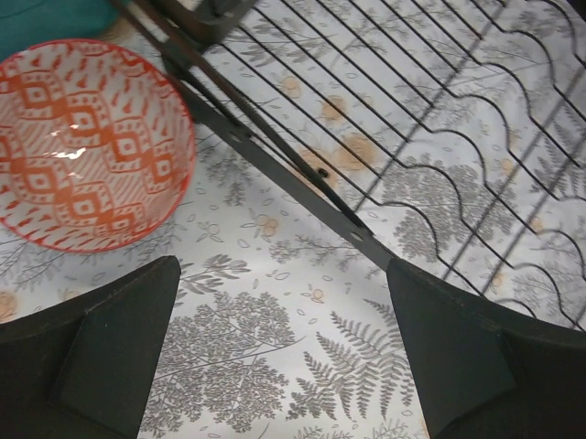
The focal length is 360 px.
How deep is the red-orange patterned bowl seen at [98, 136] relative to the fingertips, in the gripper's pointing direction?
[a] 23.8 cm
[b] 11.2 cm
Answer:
[b]
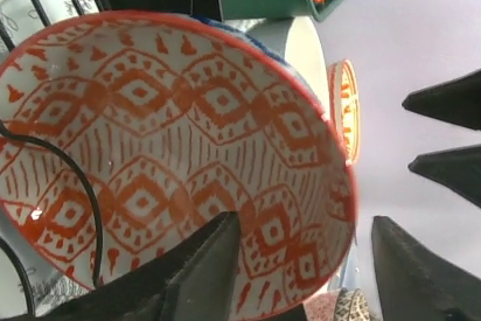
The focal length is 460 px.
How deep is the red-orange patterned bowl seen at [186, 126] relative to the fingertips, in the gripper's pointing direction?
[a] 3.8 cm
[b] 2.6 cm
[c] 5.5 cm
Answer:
[a]
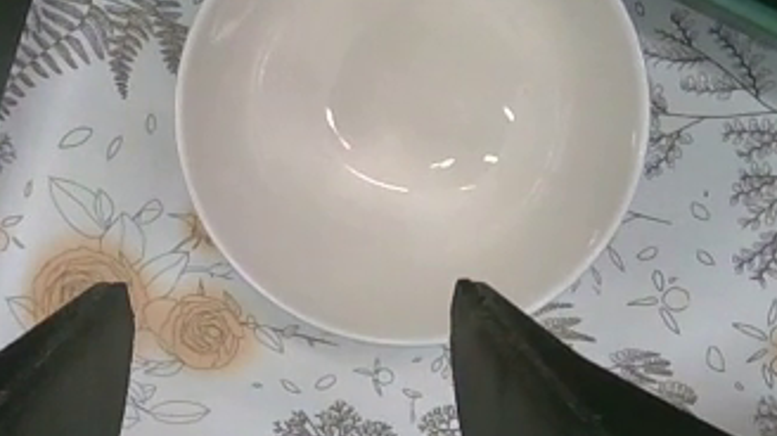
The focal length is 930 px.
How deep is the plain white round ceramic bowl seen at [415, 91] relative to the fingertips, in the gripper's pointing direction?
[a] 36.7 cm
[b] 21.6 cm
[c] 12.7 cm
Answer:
[c]
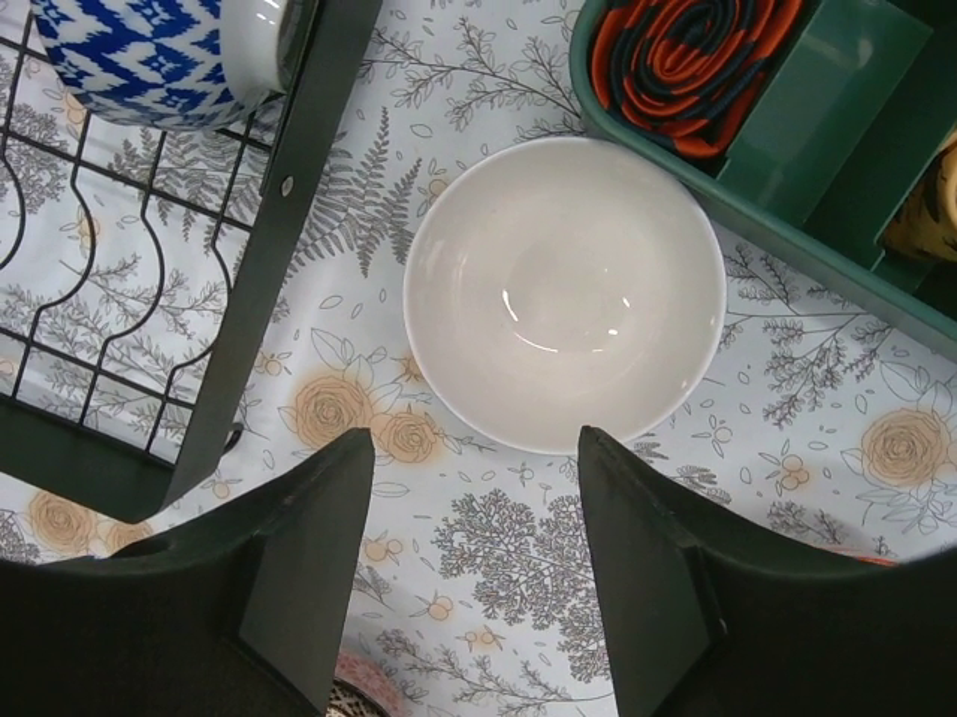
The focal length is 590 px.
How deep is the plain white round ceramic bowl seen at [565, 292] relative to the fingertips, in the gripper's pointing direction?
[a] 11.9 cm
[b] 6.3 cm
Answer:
[a]
